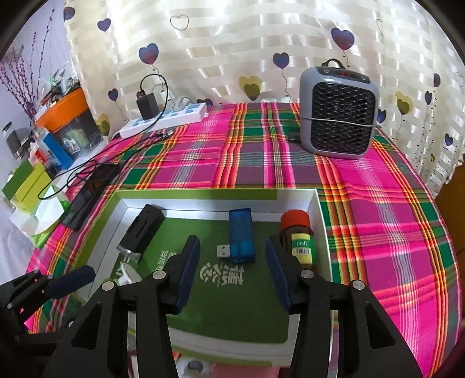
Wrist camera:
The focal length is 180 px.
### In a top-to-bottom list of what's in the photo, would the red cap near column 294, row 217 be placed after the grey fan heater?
yes

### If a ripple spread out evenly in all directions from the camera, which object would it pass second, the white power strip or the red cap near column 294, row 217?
the white power strip

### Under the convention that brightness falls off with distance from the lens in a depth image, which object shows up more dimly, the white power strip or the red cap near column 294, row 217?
the white power strip

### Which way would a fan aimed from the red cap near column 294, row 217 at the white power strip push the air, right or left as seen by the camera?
left

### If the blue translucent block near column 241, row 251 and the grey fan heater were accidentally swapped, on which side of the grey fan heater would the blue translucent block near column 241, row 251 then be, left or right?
right

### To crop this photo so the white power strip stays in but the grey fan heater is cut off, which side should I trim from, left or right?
right

